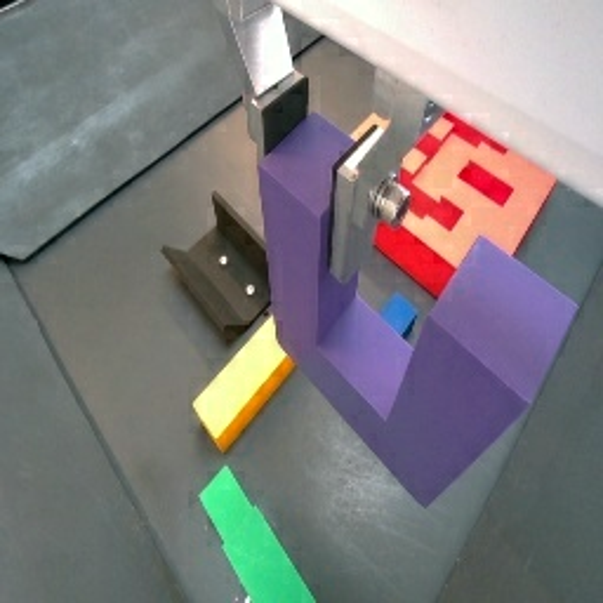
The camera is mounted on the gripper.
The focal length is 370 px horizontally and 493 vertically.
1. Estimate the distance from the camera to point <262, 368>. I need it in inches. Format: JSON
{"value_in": 14.5}
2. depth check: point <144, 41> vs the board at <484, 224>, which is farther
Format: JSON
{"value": "point <144, 41>"}
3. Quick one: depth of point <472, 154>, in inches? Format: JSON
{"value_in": 18.9}
